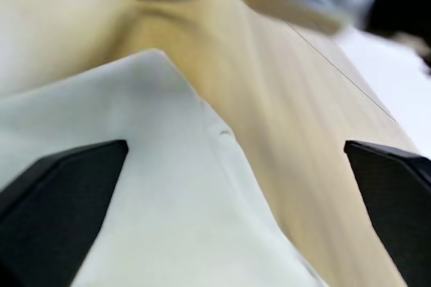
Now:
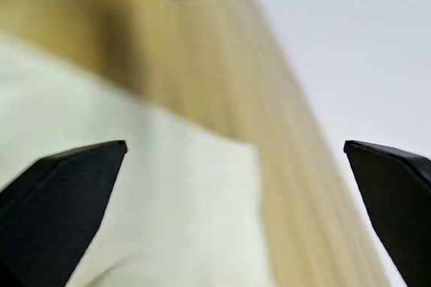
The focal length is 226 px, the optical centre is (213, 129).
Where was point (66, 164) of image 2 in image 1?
on the gripper
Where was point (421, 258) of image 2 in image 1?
on the gripper
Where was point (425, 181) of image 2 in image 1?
on the gripper
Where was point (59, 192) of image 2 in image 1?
on the gripper
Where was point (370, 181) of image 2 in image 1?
on the gripper
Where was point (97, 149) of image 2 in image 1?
on the gripper
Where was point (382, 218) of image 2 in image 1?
on the gripper
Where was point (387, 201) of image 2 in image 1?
on the gripper
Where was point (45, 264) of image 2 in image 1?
on the gripper
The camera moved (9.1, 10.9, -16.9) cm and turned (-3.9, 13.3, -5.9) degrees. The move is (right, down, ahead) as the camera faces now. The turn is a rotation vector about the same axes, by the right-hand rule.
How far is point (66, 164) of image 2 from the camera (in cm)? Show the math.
Match in image 1: it moves with the camera, so can't triangulate
Depth ≈ 6.3 cm
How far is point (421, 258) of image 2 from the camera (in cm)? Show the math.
Match in image 1: it moves with the camera, so can't triangulate
Depth ≈ 5.8 cm
